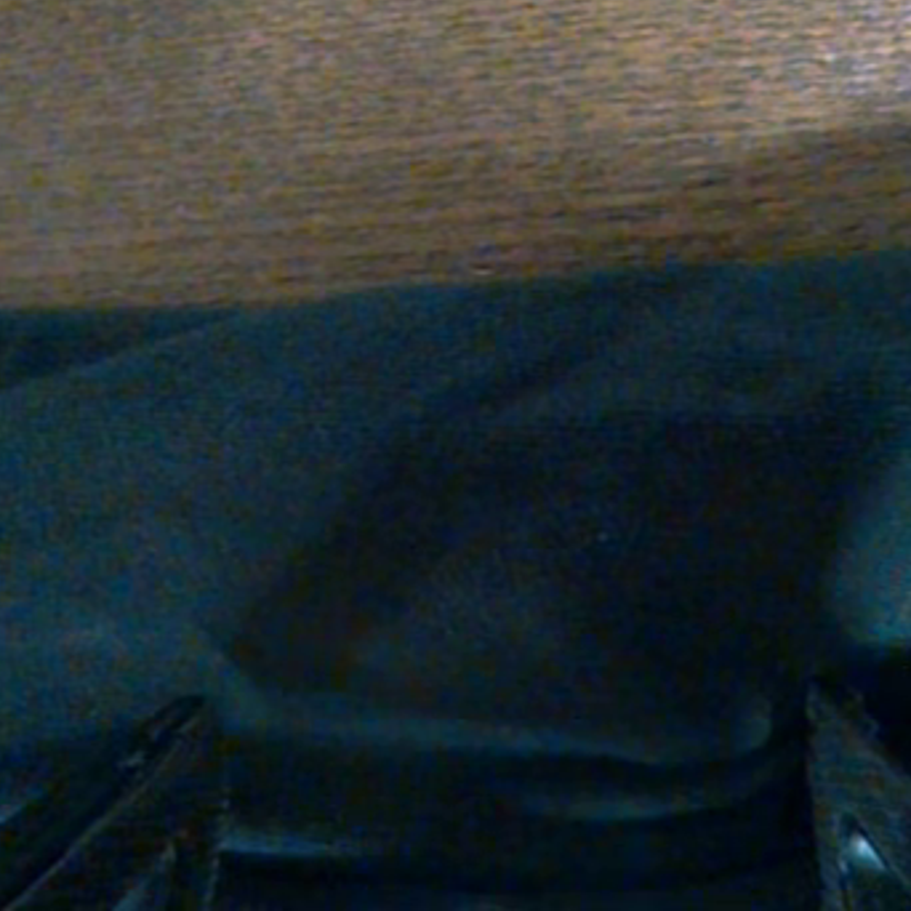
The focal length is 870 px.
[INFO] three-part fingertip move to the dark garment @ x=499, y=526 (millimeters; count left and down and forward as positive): -1, -23, 9
